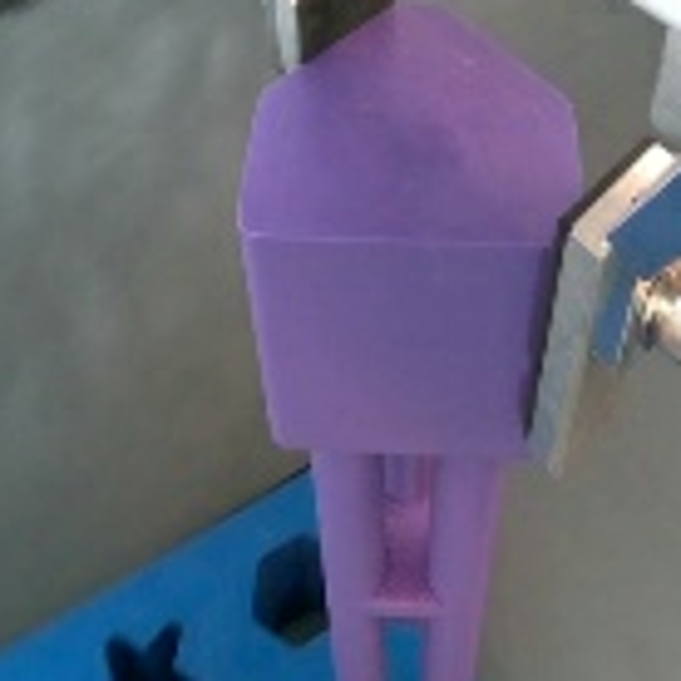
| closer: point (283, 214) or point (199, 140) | Point (283, 214) |
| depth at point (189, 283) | 39.7 centimetres |
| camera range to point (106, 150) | 38.6 centimetres |
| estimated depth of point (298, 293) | 14.7 centimetres |
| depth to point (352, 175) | 14.7 centimetres |
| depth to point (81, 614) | 32.6 centimetres |
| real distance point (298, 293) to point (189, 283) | 25.9 centimetres |
